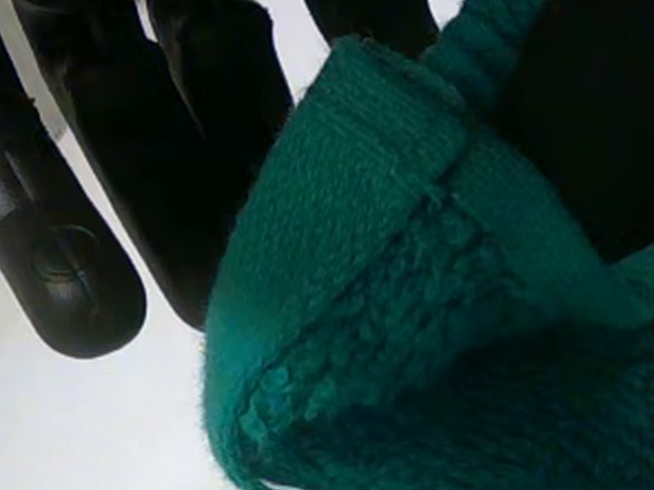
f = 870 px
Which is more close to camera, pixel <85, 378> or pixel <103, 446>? Pixel <103, 446>.
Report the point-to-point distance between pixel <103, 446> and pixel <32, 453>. 6.9 cm.
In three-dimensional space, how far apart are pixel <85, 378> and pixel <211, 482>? 12.9 cm.
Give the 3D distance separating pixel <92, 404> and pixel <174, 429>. 7.3 cm.
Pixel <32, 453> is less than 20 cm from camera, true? Nope.
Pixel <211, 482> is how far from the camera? 23.1 cm.
